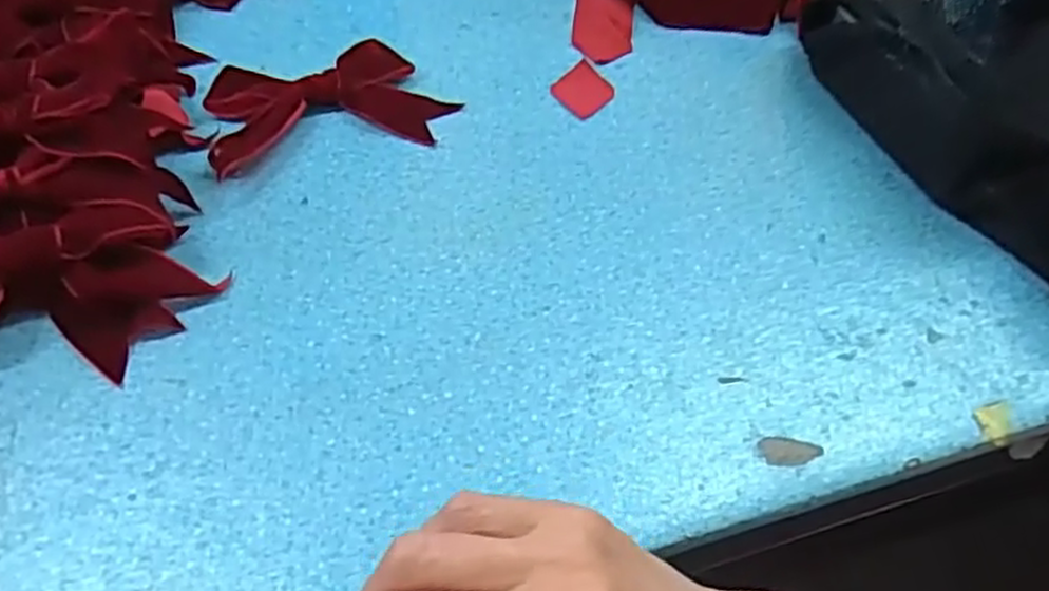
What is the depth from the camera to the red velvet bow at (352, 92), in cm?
47.1
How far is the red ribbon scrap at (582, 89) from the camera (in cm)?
49.3
